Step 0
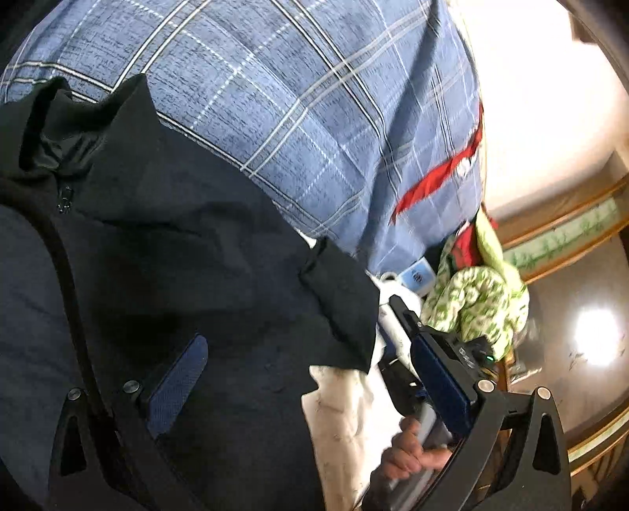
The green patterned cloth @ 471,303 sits 60.4 centimetres from the camera.
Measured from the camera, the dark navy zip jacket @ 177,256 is 19.0 centimetres away.
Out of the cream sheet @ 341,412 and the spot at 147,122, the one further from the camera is the cream sheet @ 341,412.
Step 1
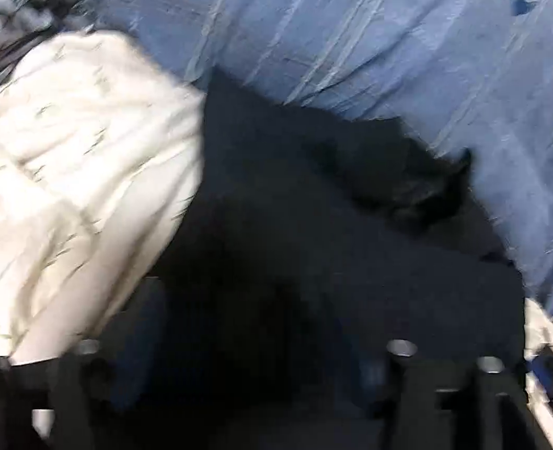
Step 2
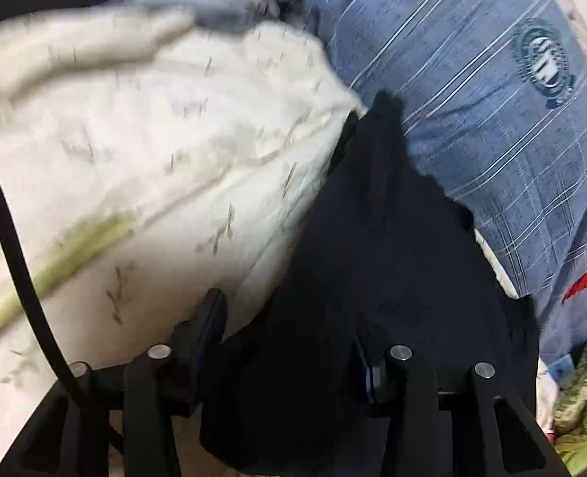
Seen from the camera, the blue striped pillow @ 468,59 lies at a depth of 31.2 centimetres.
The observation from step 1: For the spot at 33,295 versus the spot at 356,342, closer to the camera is the spot at 356,342.
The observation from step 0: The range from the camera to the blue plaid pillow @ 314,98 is 22.0 centimetres.
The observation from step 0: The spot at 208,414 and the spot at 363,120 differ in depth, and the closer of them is the spot at 208,414.
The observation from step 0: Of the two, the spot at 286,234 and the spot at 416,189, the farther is the spot at 416,189.
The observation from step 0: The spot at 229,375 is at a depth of 18.0 centimetres.
